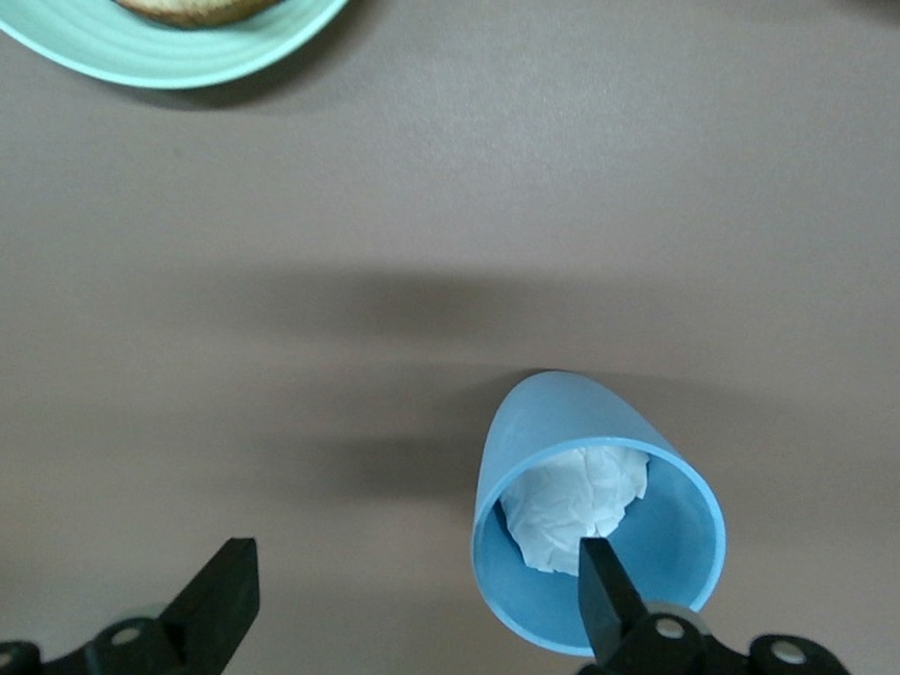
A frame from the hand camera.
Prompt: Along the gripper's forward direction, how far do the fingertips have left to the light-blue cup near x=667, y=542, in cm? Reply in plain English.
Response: The approach-axis offset between the TCP and the light-blue cup near x=667, y=542 is 3.2cm.

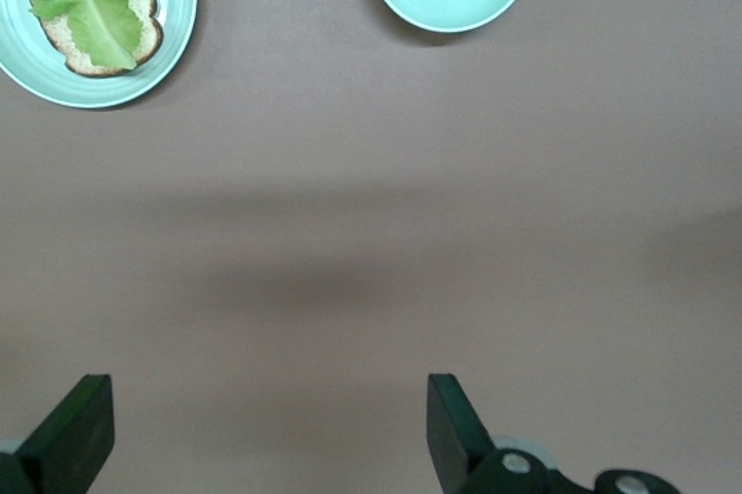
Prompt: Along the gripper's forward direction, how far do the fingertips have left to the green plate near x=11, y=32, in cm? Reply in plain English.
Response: The approach-axis offset between the TCP and the green plate near x=11, y=32 is 32.8cm.

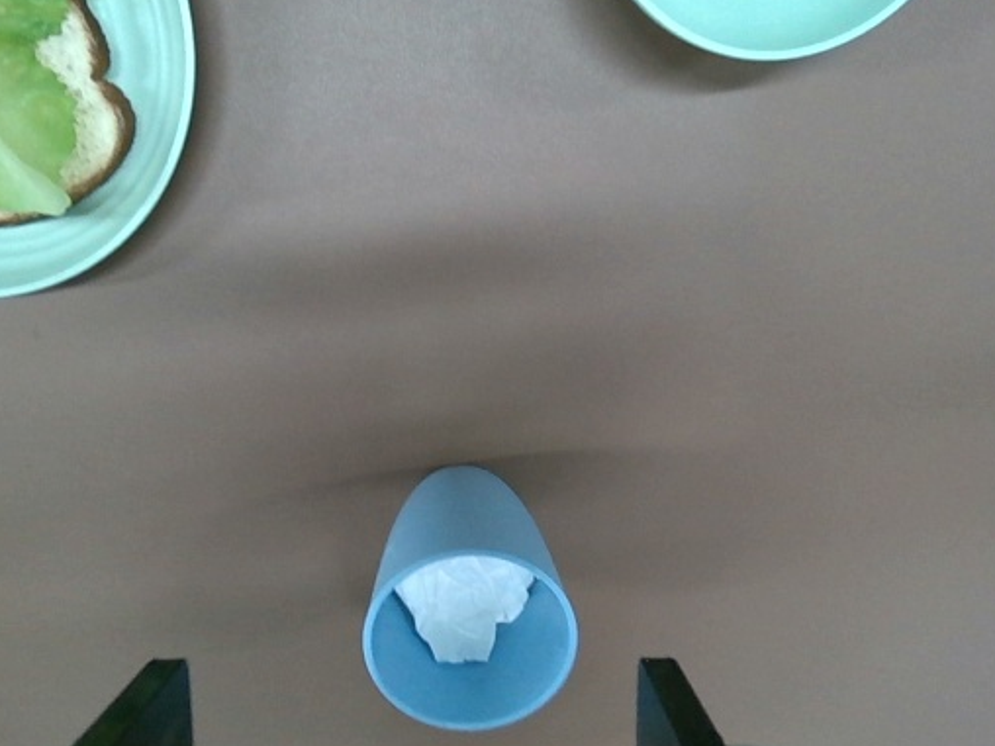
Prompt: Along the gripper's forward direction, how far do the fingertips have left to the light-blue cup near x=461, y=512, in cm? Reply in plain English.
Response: The approach-axis offset between the TCP and the light-blue cup near x=461, y=512 is 14.1cm.

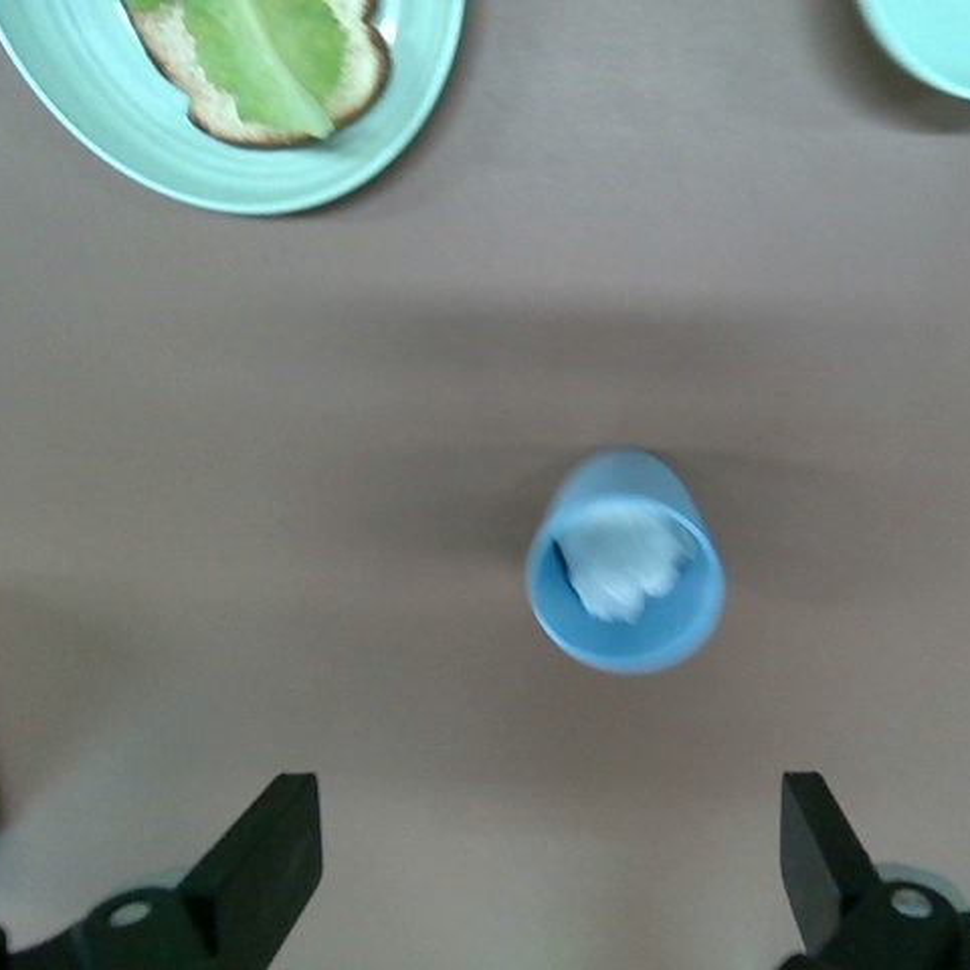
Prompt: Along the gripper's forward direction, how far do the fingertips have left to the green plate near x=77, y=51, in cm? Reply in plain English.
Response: The approach-axis offset between the TCP and the green plate near x=77, y=51 is 19.0cm.

